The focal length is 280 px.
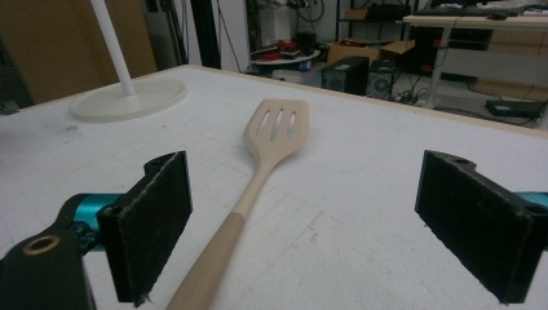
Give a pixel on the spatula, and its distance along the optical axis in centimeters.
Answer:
(259, 167), 30.1 centimeters

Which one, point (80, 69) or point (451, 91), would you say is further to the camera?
point (451, 91)

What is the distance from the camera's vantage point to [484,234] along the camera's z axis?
0.07m

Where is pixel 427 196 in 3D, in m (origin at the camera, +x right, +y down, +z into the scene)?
(0.052, 0.014, 0.094)

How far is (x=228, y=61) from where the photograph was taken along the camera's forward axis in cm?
227.3

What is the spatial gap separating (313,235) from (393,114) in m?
0.27

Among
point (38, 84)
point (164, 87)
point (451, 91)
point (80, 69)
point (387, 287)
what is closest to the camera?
point (387, 287)

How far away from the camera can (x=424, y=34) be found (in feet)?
7.88

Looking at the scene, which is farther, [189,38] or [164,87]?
[189,38]

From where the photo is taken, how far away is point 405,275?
192mm

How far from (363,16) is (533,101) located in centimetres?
168.2

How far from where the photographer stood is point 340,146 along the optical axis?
34.6cm

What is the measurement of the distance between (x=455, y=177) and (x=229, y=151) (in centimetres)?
29.1

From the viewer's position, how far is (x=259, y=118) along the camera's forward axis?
358mm

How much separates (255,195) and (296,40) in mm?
3310

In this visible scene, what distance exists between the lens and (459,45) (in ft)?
5.80

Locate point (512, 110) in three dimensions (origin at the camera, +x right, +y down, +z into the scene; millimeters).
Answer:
(1503, -279, 1757)

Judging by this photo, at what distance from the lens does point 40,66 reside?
4.709 feet
